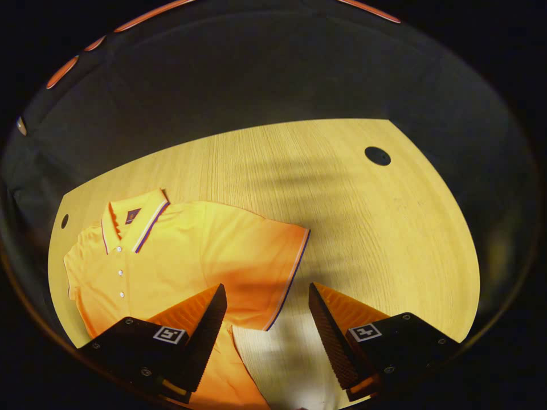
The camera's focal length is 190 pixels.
What's the camera depth reading for pixel column 271, row 187? Use inches. Format: JSON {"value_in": 10.3}
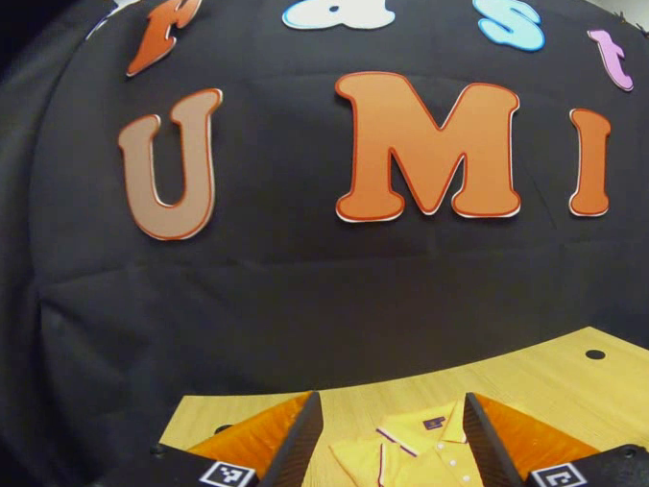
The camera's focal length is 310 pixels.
What's the camera depth reading for pixel column 362, row 295? Use inches. Format: JSON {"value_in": 21.5}
